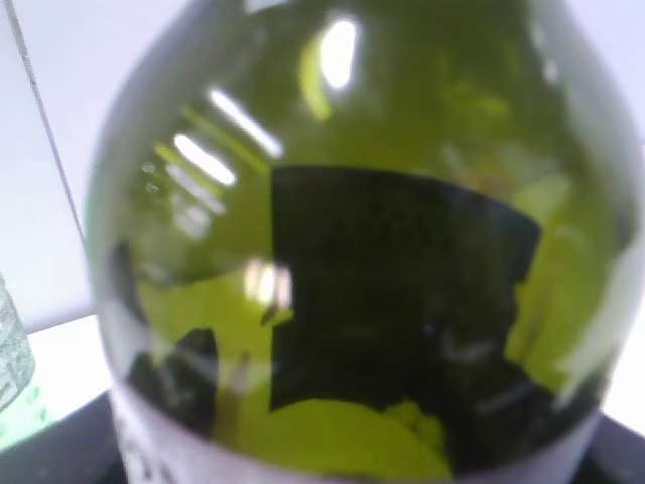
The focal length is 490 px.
<question>Which one is closer up, the spot at pixel (85, 161) or the spot at pixel (90, 433)?</question>
<answer>spot at pixel (90, 433)</answer>
<question>Which one is closer up, the spot at pixel (52, 264) or the spot at pixel (23, 94)?</question>
<answer>spot at pixel (23, 94)</answer>
<question>Which one is closer up, the spot at pixel (99, 25) or the spot at pixel (43, 255)?</question>
<answer>spot at pixel (99, 25)</answer>
